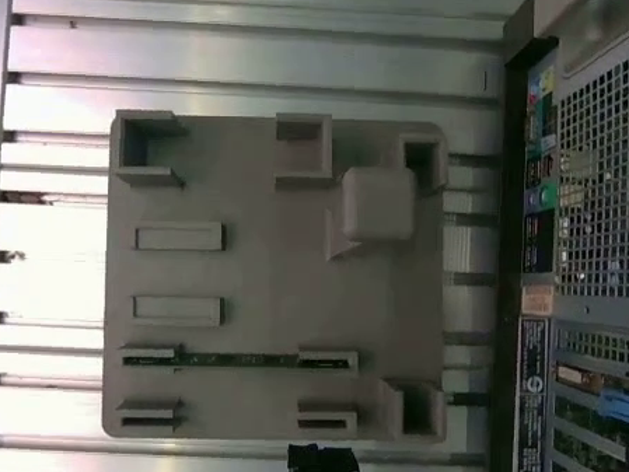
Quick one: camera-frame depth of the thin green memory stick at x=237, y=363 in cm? approximately 34.6 centimeters
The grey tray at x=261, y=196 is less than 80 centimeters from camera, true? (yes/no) yes
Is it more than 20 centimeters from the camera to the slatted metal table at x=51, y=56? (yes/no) yes
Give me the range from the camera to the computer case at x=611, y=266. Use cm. approximately 26.7 centimeters
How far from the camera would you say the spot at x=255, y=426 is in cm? approximately 34.6 centimeters
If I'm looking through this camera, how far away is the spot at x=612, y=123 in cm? approximately 27.3 centimeters
